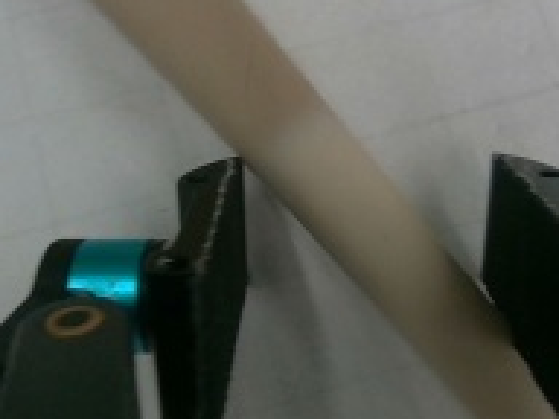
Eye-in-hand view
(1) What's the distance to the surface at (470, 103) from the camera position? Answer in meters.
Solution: 0.114 m
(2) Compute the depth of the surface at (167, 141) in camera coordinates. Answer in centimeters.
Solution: 11.4 cm
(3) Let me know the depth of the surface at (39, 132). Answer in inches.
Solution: 4.5 in
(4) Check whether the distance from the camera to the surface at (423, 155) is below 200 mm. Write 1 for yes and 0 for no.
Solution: 1
